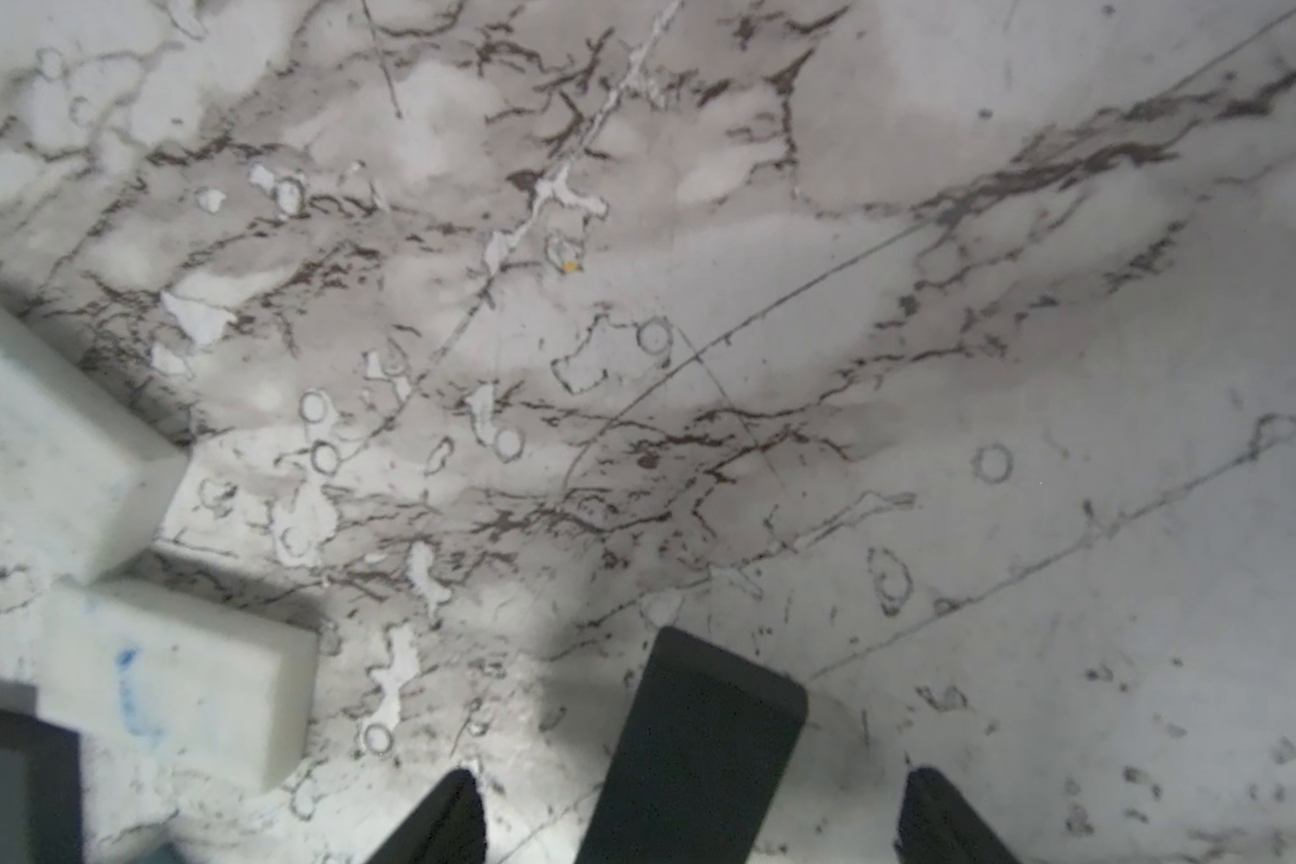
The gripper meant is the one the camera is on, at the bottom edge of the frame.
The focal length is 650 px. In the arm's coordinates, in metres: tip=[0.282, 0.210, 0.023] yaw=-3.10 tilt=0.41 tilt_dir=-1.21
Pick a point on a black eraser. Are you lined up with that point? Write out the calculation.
Black eraser: at (682, 798)
Where the gripper would land: (705, 799)
Offset right in the picture ≈ -0.003 m
Offset up in the picture ≈ 0.000 m
Picture right, in the arm's axes = (cos(yaw), sin(yaw)) = (cos(-3.10), sin(-3.10)) = (-0.999, -0.042)
Picture up, in the arm's axes = (-sin(yaw), cos(yaw)) = (0.042, -0.999)
Move = offset right · picture right + offset up · picture up = -0.003 · (-0.999, -0.042) + 0.000 · (0.042, -0.999) = (0.003, 0.000) m
New position = tip + move = (0.282, 0.210) + (0.003, 0.000) = (0.285, 0.210) m
Length of the move = √(0.003² + 0.000²) = 0.003 m
Lined up (within 0.02 m)? 0.003 < 0.02, so yes
